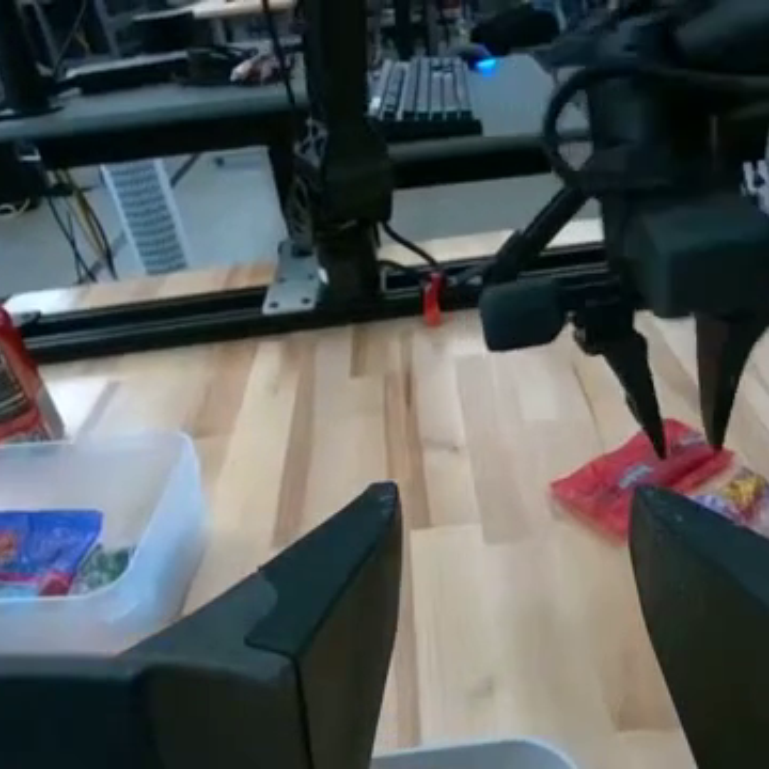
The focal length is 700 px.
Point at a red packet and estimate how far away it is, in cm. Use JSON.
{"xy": [592, 492], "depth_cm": 43.5}
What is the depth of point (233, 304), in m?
0.685
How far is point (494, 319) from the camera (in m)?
0.325
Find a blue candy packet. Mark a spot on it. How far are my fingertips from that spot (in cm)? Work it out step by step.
Where the fingertips would meet: pixel (518, 512), depth ≈ 11.0 cm
Blue candy packet: pixel (33, 543), depth ≈ 40.6 cm
Forward = object depth − fingertip depth = 40.6 − 11.0 = 29.6 cm
Right of the fingertips ≈ -25.9 cm
Down from the fingertips ≈ 7.1 cm
Straight-line distance = √(forward² + right² + down²) = √(29.6² + (-25.9)² + 7.1²) = 40.0 cm
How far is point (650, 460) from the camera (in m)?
0.448
